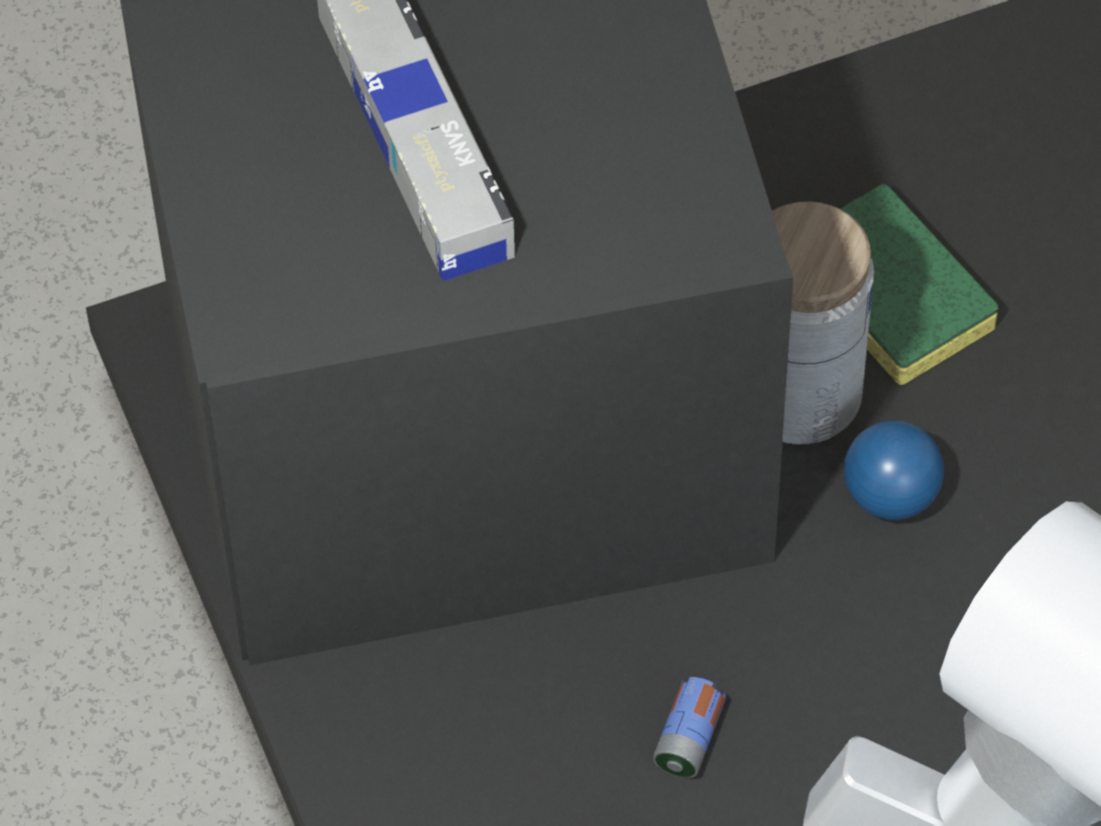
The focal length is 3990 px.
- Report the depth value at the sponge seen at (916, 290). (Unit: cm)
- 235 centimetres.
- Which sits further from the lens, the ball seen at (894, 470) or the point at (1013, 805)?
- The farther one is the ball seen at (894, 470).
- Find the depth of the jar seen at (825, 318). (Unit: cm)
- About 221 centimetres from the camera.
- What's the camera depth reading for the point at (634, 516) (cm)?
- Looks like 220 centimetres.
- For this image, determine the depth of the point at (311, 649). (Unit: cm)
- Roughly 224 centimetres from the viewpoint.
